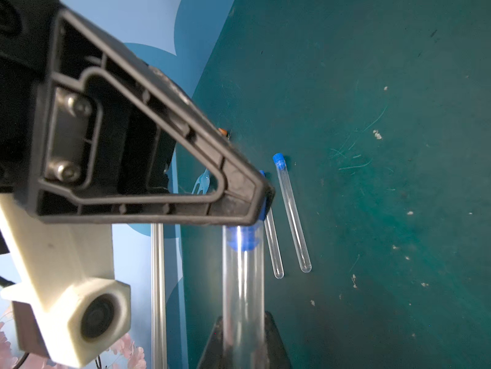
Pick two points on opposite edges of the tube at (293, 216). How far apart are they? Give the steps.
Actual size ≈ 15.6 cm
Edges: (277, 153), (307, 272)
Size in pixels = sqrt((307 - 277)^2 + (272 - 153)^2) = 123 px
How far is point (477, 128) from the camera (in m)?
0.150
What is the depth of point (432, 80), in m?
0.174
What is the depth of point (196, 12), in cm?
50.3
